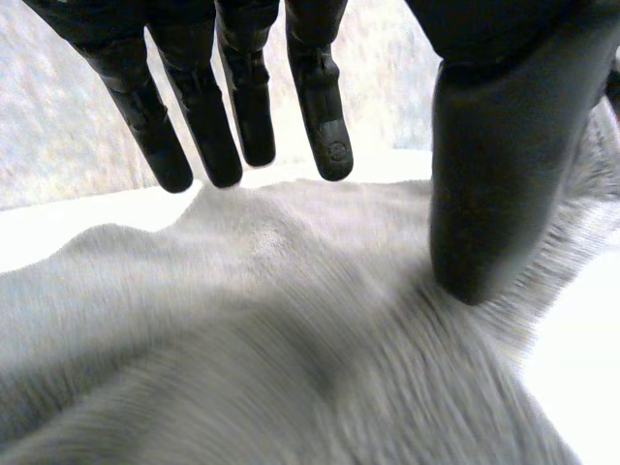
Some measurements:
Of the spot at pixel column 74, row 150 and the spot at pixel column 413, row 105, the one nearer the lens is the spot at pixel column 74, row 150.
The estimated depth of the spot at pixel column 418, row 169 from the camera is 0.723 m.
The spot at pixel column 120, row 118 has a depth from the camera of 0.543 m.
